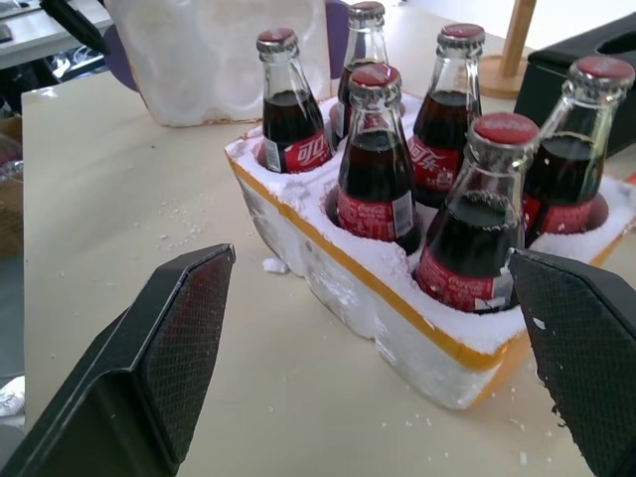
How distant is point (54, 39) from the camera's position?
3.351 ft

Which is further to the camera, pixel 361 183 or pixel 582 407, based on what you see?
pixel 361 183

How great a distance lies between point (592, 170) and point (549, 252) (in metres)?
0.049

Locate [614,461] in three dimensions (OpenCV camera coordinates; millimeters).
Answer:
(50, 37, 65)

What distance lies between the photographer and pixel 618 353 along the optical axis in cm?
6.3

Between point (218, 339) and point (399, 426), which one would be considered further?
point (399, 426)

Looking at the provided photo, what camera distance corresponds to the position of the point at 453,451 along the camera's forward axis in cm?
23.9

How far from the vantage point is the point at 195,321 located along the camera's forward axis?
0.249 feet

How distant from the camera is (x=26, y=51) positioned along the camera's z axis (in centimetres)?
100.1

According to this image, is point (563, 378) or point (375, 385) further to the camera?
point (375, 385)

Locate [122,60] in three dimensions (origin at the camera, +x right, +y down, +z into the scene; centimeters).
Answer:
(-24.5, -22.8, 49.7)

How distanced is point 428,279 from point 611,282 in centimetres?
14.2

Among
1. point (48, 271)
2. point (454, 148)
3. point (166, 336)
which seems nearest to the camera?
point (166, 336)

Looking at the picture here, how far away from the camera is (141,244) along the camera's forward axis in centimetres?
40.0

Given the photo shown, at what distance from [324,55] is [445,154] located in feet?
1.032

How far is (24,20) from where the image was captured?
112.1 cm

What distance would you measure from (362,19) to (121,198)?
33.5 centimetres

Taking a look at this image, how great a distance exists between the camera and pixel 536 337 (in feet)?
0.290

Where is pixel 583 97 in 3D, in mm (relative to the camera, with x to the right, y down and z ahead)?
(134, -70, 192)

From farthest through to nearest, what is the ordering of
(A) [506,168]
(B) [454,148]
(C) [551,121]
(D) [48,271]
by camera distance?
1. (D) [48,271]
2. (B) [454,148]
3. (C) [551,121]
4. (A) [506,168]

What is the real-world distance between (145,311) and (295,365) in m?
0.240

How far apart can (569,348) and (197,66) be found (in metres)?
0.526

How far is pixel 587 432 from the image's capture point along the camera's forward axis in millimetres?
70
